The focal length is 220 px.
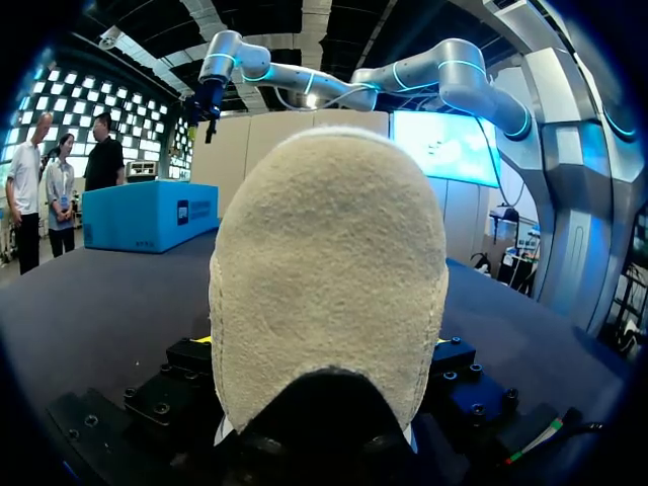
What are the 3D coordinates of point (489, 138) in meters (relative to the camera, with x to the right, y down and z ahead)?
(1.454, -0.955, 1.248)

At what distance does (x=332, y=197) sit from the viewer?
4.3cm

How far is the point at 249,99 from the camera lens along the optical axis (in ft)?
14.067

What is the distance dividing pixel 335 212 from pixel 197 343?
0.247 feet

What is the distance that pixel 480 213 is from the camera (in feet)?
7.332

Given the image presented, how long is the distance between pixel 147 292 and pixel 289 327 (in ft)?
0.824

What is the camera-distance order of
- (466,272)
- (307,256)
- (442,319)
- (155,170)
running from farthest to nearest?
(155,170), (466,272), (442,319), (307,256)

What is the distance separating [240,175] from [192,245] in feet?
7.065

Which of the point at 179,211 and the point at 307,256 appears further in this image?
the point at 179,211

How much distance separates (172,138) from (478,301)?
7.154 metres

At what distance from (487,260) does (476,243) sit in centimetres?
32.5

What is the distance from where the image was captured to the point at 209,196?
576mm

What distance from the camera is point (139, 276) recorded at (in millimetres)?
219

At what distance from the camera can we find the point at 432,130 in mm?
1552

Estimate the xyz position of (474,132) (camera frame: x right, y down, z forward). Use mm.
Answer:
(1358, -1035, 1342)

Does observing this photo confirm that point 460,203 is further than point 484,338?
Yes

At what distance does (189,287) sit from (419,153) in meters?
1.998

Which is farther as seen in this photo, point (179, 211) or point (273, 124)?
point (273, 124)

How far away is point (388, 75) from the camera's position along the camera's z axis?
0.467 meters

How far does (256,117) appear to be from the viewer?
6.923 feet

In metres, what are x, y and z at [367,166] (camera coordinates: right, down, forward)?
(0.009, -0.017, 0.042)

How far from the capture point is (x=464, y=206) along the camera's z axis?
2.119 m

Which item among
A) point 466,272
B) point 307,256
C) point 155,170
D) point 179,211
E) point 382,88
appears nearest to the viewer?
point 307,256
